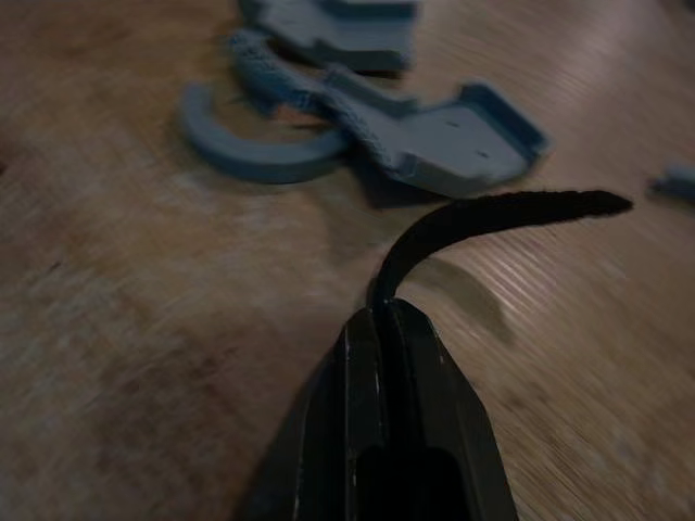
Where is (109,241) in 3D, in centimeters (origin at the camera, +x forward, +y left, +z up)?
(11.0, 5.9, 0.3)

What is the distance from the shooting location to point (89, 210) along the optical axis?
0.12 metres

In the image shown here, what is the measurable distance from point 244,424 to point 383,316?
0.122 ft

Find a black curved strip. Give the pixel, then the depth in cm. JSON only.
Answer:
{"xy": [479, 217], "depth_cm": 12.9}

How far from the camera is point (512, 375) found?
0.349ft

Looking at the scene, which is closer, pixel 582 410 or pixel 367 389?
pixel 367 389

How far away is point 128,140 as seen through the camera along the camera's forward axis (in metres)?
0.13

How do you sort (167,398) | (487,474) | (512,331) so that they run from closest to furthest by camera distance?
(487,474) → (167,398) → (512,331)

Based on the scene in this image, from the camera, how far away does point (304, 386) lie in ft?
0.30

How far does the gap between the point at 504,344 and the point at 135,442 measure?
0.282ft

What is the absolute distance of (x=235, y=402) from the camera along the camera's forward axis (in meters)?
0.09

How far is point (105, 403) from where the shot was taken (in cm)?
8.9

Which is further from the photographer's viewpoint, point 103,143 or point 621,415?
point 103,143

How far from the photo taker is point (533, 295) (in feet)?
0.39

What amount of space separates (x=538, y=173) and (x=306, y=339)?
0.318ft

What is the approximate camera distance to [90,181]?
12.0cm

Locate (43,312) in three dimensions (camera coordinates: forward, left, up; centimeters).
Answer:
(9.8, 6.7, -1.3)

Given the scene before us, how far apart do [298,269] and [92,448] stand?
57mm
